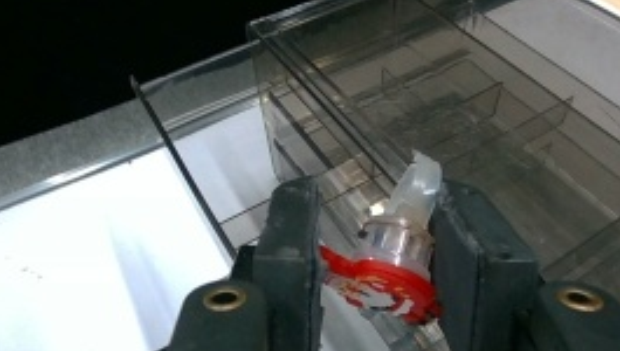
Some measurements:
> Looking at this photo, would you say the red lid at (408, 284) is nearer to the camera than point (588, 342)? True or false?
False
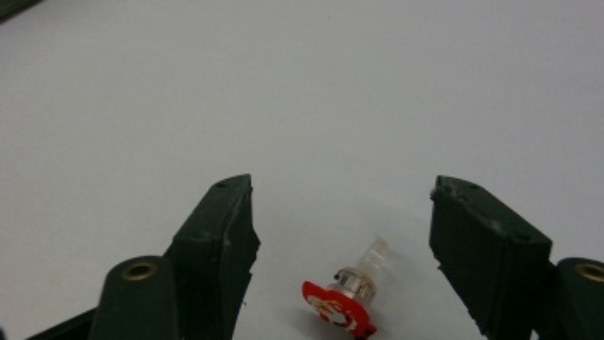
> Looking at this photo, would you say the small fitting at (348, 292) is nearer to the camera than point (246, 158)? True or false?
True
